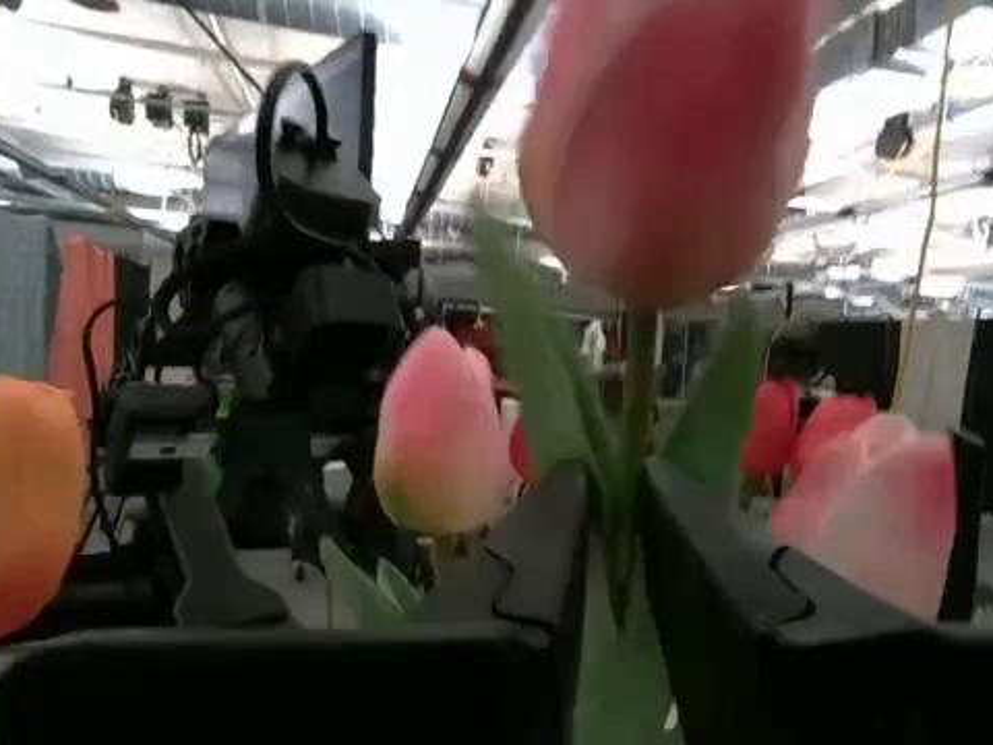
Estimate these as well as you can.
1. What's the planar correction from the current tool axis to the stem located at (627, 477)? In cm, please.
Right: 0.1cm, then up: 0.5cm
